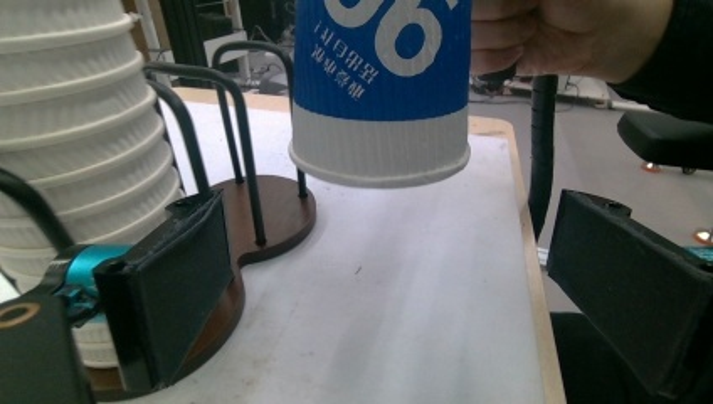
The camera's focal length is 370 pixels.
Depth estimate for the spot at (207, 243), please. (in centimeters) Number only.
8.4
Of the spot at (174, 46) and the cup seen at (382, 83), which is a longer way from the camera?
spot at (174, 46)
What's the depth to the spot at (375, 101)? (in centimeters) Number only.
11.8
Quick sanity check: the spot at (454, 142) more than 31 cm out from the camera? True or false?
false
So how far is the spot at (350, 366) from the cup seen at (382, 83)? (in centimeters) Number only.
14.8
